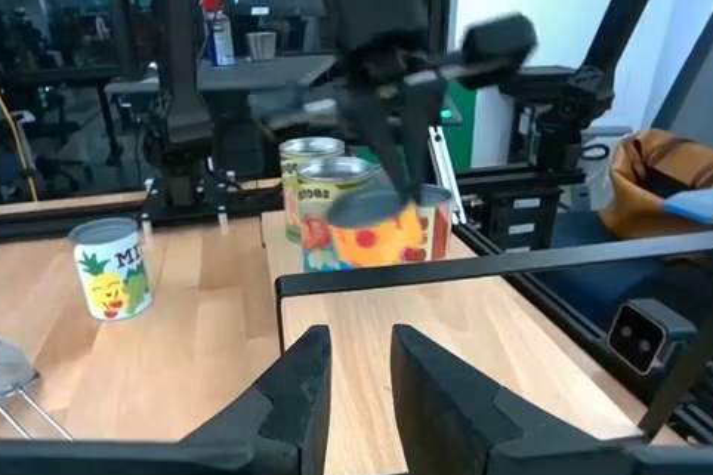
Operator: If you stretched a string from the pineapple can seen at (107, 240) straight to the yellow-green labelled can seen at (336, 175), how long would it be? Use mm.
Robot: 225
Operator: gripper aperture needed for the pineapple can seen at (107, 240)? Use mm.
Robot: 61
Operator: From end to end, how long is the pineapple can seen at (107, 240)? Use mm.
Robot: 103
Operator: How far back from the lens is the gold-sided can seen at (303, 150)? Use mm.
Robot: 477
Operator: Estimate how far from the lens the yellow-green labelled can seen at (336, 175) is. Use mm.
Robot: 408
